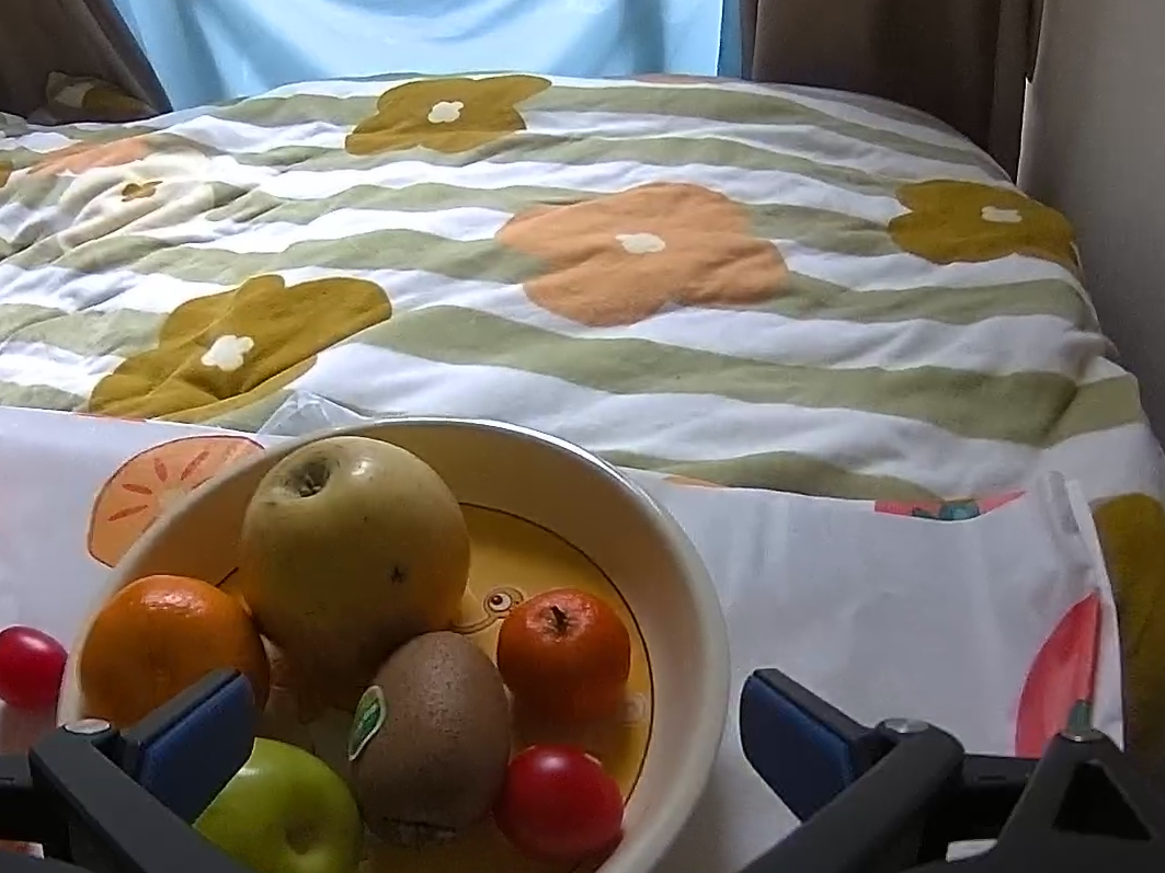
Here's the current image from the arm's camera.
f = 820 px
[request] Estimate how far the small red tomato seen at (562, 808) lies from the bowl seen at (549, 512) in the physical scene. A rough figure will do.
[reply] I get 12 centimeters.
[request] which of the bowl seen at (549, 512) and the kiwi seen at (427, 749) does the camera see from farther away
[reply] The bowl is deeper.
[request] The kiwi seen at (427, 749) less wide than 9 centimeters? Return a boolean.
[reply] True
